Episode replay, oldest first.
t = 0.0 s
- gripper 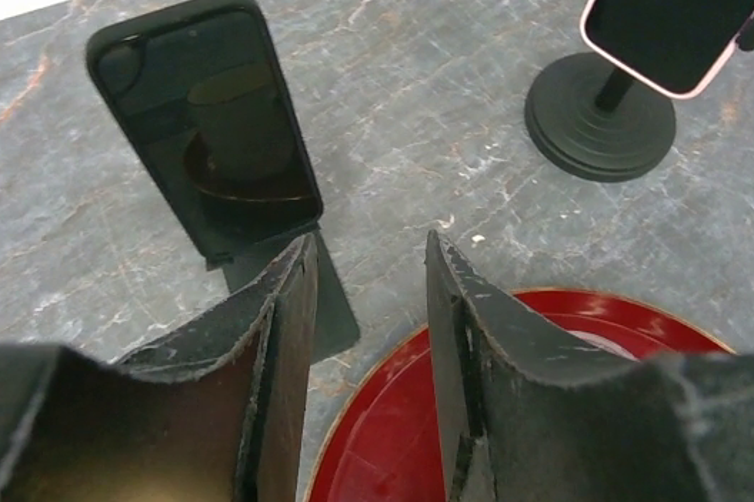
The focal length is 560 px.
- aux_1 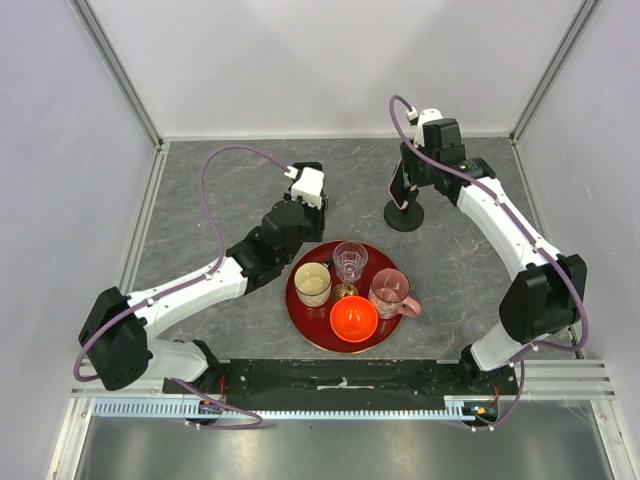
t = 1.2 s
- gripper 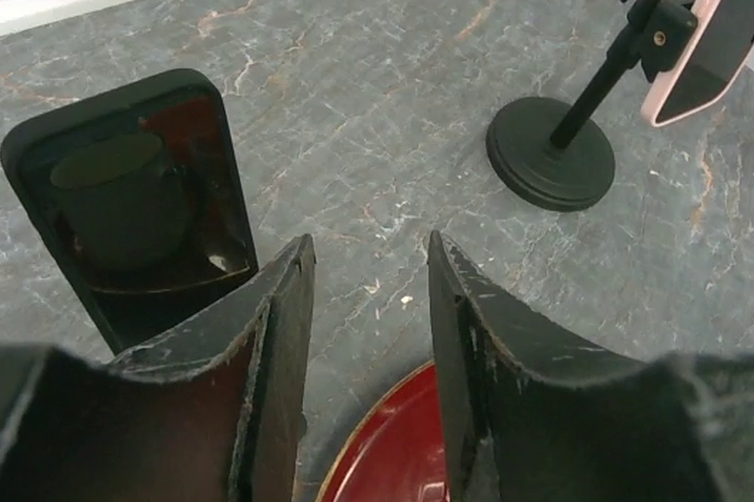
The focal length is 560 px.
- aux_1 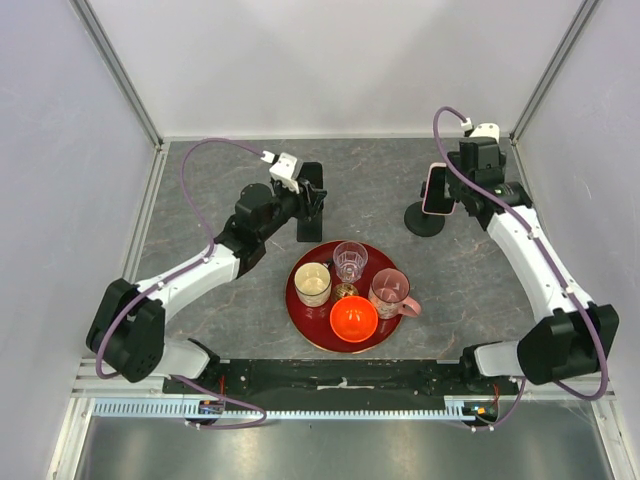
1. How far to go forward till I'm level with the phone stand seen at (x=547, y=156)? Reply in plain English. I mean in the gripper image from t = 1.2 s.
Only counting the approach direction, the phone stand seen at (x=547, y=156) is forward of the fingertip plane by 8.9 inches.
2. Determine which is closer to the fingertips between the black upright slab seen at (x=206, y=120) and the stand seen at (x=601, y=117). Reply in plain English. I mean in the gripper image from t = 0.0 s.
From the fingertips, the nearer of the black upright slab seen at (x=206, y=120) and the stand seen at (x=601, y=117) is the black upright slab.
